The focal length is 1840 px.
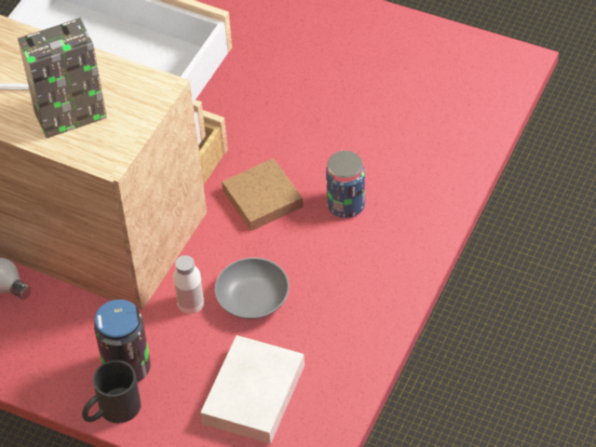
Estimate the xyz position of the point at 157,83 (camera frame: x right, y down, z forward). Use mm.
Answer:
(-220, -220, 2897)

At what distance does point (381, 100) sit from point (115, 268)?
0.63m

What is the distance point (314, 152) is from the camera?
3.23m

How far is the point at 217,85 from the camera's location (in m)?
3.34

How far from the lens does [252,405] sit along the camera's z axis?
2875 millimetres

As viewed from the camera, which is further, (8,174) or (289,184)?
(289,184)

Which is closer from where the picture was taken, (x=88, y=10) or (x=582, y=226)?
(x=88, y=10)

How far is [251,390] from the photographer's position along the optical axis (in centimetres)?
289.2

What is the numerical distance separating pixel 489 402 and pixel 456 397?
65 millimetres

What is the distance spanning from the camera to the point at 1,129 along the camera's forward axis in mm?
2850

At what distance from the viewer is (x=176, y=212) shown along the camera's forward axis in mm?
3033

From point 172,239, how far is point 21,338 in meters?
0.29

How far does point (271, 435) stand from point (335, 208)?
0.45m

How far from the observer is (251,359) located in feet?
9.61

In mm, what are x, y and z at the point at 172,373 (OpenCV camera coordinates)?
(-201, 241, 2959)

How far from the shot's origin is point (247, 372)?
2914 millimetres

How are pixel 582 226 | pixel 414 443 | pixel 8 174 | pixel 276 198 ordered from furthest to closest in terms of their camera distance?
pixel 582 226 > pixel 414 443 > pixel 276 198 > pixel 8 174
